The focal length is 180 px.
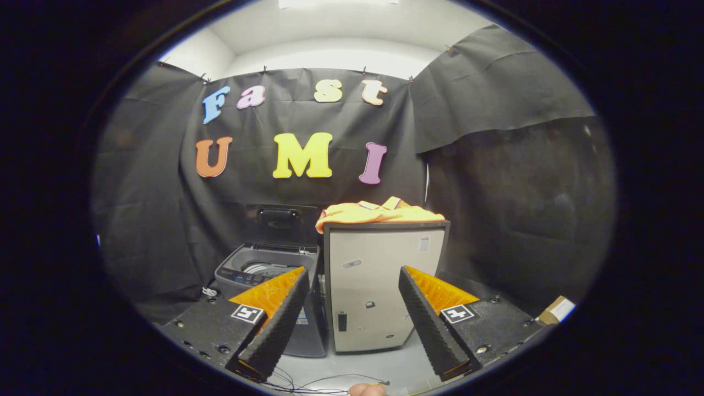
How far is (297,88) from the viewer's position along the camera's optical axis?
0.919m

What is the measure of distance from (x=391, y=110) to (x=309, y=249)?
1115 millimetres

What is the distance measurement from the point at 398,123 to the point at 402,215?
2.926 ft

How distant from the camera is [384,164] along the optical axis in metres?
1.103

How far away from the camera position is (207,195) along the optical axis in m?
0.877

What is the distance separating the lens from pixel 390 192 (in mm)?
1099

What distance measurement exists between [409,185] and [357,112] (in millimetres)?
642

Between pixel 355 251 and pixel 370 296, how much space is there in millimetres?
194

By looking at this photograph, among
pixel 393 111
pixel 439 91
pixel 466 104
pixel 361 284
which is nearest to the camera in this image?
pixel 361 284

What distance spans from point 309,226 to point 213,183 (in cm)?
81.2

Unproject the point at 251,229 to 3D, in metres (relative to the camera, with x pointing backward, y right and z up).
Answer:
(-0.694, -0.480, -0.157)

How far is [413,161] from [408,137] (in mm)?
192

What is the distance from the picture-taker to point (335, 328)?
46.6cm

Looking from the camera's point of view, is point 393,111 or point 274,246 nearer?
point 274,246

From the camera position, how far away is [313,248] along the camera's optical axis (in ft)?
2.359

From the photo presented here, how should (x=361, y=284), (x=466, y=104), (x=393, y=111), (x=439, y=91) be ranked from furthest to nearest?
(x=393, y=111) > (x=439, y=91) > (x=466, y=104) > (x=361, y=284)

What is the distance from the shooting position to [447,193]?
0.897 m

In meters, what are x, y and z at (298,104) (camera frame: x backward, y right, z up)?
(-0.939, -0.378, 0.706)

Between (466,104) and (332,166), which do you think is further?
(332,166)

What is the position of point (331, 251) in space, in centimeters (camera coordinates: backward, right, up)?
(-45.3, -6.9, -15.9)

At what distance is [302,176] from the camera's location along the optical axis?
1.007m

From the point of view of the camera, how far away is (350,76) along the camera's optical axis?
3.264 feet

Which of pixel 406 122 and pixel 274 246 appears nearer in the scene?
pixel 274 246
